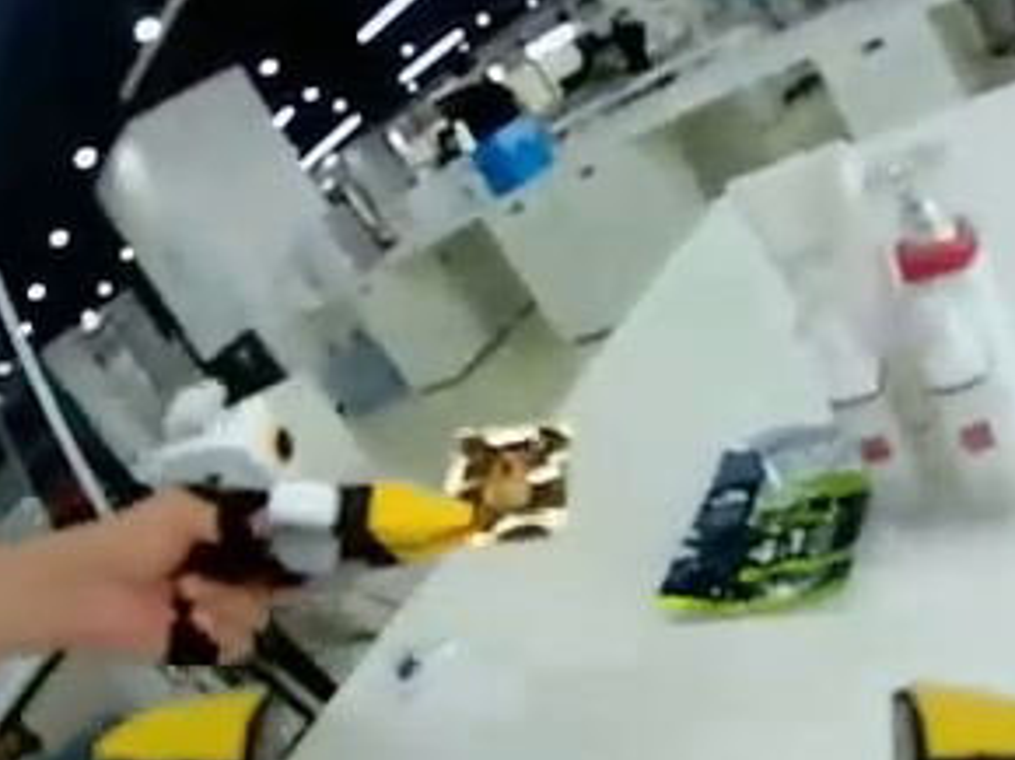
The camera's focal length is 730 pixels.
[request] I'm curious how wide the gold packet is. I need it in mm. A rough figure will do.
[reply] 56
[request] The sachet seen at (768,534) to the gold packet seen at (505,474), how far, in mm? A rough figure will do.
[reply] 158
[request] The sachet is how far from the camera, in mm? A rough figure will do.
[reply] 394
